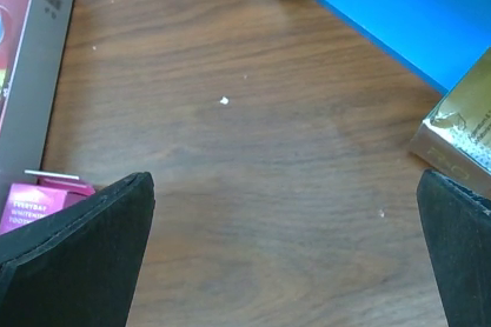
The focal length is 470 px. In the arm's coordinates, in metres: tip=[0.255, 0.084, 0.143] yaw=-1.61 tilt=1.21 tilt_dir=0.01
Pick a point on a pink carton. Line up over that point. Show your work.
Pink carton: at (32, 202)
Spot straight below the gripper: (316, 229)
Offset right in the picture ≈ -0.160 m
Offset up in the picture ≈ 0.013 m
Picture right, in the arm's axes = (cos(yaw), sin(yaw)) = (cos(-1.61), sin(-1.61)) = (-0.039, -0.999)
Picture up, in the arm's axes = (-sin(yaw), cos(yaw)) = (0.999, -0.039)
Move = offset right × picture right + offset up × picture up = -0.160 × (-0.039, -0.999) + 0.013 × (0.999, -0.039) = (0.019, 0.159) m
Target = tip + move = (0.255, 0.084) + (0.019, 0.159) = (0.274, 0.243) m
Length of the move = √(0.019² + 0.159²) = 0.160 m
Lined up before the move (within 0.02 m)? 0.160 ≥ 0.02, so no
